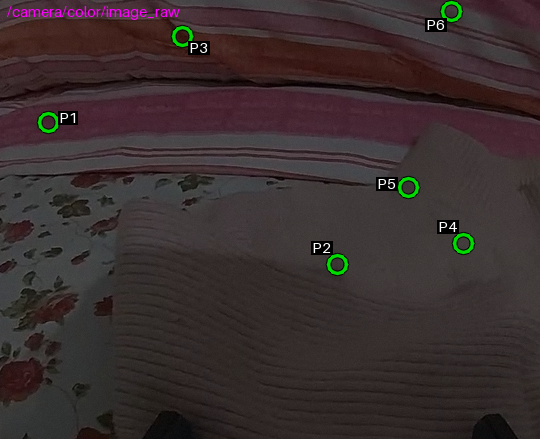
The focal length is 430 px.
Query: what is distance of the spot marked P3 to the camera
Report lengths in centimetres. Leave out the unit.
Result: 29.8
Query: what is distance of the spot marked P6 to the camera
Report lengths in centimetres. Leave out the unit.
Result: 25.8
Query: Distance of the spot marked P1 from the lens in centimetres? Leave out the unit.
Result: 32.2
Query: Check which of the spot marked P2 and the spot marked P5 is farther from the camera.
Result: spot marked P5
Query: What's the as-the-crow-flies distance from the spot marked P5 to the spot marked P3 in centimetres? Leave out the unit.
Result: 19.8
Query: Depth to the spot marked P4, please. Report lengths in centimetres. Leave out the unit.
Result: 18.5
